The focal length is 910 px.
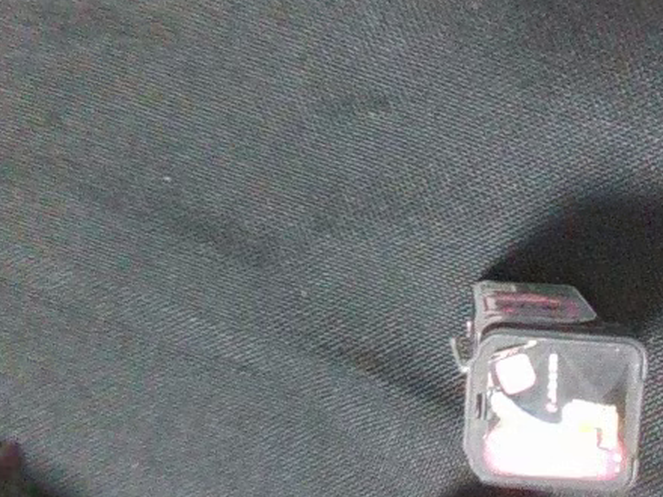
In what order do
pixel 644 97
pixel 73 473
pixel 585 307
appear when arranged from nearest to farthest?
1. pixel 585 307
2. pixel 644 97
3. pixel 73 473

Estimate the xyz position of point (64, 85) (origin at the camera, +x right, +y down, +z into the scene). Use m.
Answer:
(-0.089, -0.054, 0.309)

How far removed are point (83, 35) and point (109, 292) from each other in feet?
0.283

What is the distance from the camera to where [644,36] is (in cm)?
28.3

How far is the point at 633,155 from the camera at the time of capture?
289mm

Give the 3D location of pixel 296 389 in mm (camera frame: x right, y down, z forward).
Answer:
(-12, 48, 314)

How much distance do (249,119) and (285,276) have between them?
0.053 m

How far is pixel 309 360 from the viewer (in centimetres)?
31.2

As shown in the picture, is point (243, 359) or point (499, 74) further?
point (243, 359)

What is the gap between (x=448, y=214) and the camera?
29.9cm

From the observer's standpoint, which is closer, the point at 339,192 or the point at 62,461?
the point at 339,192

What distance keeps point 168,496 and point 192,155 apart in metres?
0.120

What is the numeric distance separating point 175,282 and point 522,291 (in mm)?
117

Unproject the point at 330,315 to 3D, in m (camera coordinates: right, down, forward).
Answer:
(0.000, 0.023, 0.309)

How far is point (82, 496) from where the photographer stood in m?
0.330

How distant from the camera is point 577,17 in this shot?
28.5cm

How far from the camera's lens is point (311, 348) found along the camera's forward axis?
0.311 m

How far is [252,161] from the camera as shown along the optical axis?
0.305m

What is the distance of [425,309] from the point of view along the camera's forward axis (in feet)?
1.000

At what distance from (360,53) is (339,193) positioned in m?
0.046

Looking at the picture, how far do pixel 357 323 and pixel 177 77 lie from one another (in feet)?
0.331

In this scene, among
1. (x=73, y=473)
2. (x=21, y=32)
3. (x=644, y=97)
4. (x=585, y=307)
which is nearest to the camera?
(x=585, y=307)

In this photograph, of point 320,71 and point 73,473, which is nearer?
point 320,71
